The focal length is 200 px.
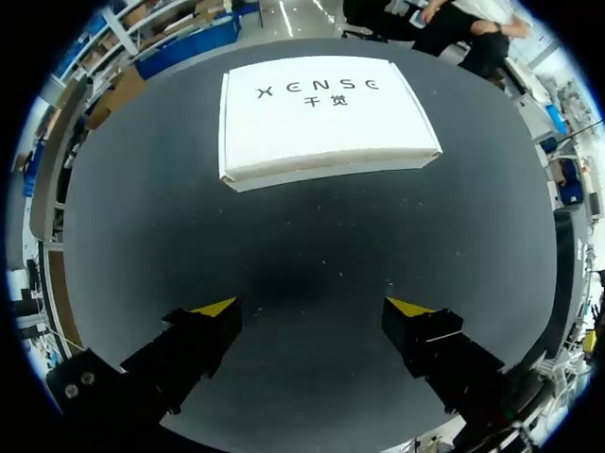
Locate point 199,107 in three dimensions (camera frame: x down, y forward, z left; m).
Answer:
(-0.170, 0.196, 0.149)

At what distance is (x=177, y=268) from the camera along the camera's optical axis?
178mm

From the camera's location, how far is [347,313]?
0.18m

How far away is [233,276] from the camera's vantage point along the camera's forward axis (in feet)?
0.59

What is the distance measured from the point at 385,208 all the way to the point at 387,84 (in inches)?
5.56

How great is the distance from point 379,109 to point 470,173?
0.544 ft

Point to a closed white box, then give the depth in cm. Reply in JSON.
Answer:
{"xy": [321, 118], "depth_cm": 15.0}

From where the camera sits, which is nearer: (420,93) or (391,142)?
(391,142)

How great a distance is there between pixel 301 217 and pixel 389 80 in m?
0.19

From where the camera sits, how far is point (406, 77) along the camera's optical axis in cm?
21.3

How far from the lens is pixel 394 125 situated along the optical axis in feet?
0.51

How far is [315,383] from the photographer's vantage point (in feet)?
0.57

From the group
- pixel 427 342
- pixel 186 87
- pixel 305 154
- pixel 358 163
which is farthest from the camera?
pixel 186 87

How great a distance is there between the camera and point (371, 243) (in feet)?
0.62

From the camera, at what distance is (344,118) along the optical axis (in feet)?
0.50

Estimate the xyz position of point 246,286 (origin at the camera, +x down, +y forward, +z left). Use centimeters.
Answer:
(5.1, 18.0, 6.3)

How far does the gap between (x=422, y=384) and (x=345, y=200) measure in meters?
0.26

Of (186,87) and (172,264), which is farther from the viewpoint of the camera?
(186,87)
